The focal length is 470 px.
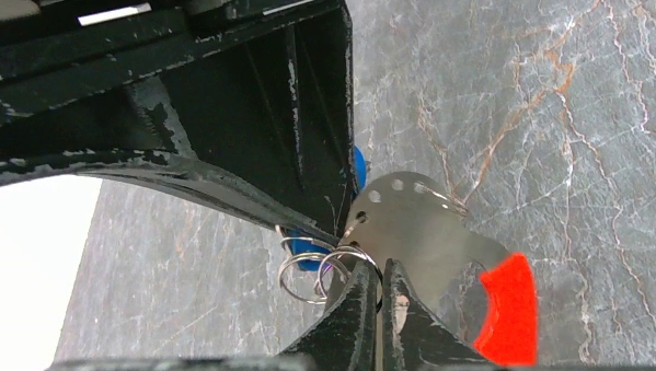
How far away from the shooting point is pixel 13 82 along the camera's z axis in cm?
7.4

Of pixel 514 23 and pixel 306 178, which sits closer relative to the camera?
pixel 306 178

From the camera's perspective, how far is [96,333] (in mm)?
541

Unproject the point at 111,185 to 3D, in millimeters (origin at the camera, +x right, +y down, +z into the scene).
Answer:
(-286, 1, 671)

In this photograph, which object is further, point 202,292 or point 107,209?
point 107,209

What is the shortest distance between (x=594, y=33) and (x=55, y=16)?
0.202 metres

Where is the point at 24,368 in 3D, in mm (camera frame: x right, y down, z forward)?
(-378, 231, 631)

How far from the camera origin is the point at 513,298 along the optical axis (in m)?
0.171

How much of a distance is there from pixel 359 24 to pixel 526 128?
0.564ft

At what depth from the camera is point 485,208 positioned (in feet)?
0.693

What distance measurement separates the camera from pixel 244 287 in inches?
13.57

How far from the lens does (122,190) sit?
62.6 cm

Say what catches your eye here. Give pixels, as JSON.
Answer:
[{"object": "keyring", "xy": [334, 253]}]

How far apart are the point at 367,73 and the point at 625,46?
0.163m

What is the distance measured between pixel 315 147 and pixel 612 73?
13.2cm

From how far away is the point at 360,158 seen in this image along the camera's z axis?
0.166 metres

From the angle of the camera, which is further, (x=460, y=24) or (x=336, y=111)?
(x=460, y=24)

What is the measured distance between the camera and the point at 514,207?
0.658 feet
